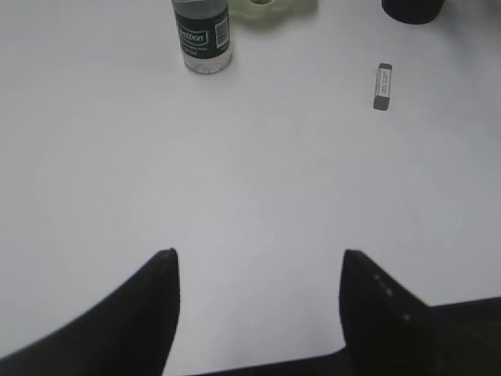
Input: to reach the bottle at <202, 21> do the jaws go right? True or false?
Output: False.
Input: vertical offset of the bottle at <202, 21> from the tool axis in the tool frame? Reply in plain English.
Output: It's 8.0 cm up.
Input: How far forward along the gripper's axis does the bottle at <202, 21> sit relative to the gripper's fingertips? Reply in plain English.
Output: That'd be 33.0 cm.
